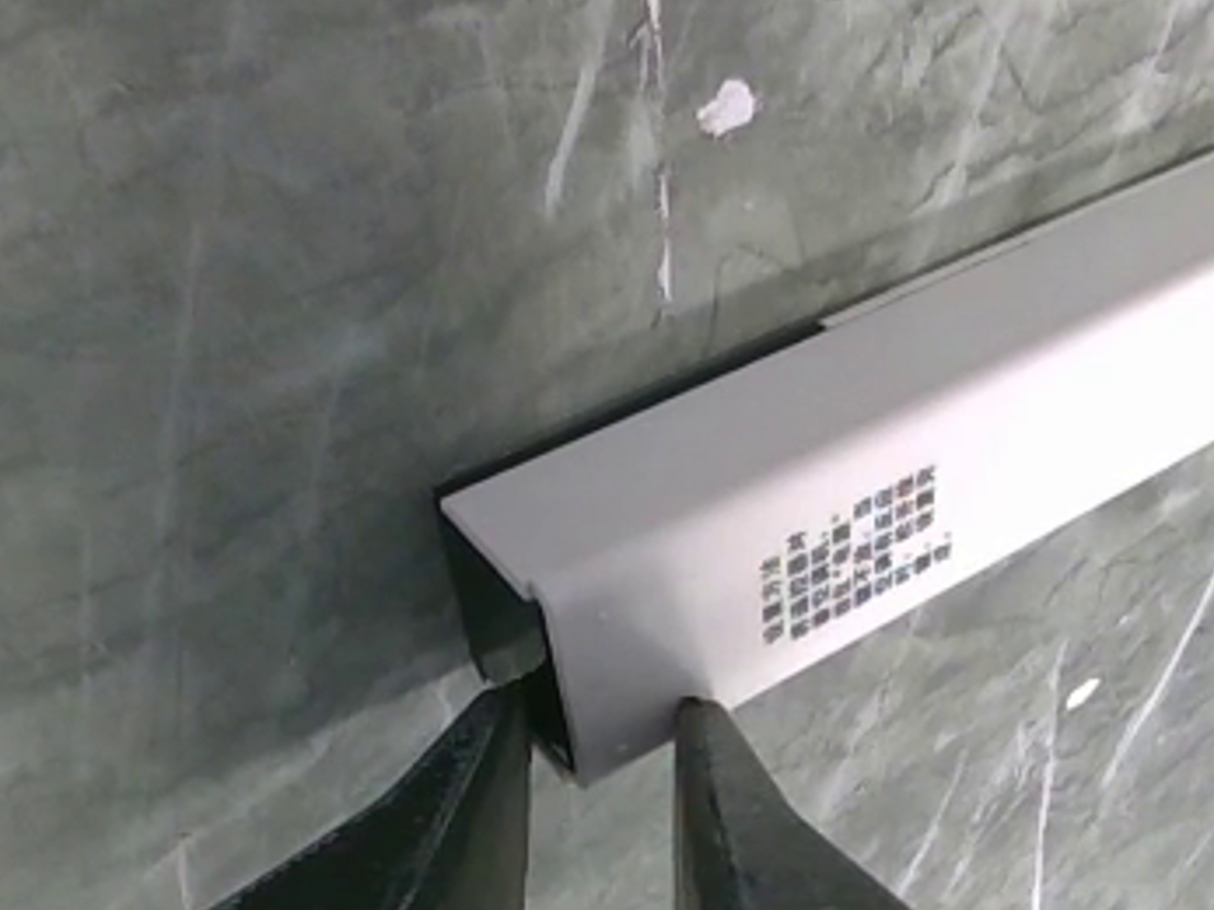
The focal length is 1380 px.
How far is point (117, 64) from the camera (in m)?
0.109
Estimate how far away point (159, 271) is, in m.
0.119
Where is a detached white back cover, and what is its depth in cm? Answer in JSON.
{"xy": [746, 526], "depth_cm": 13.9}
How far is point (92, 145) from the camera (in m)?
0.111
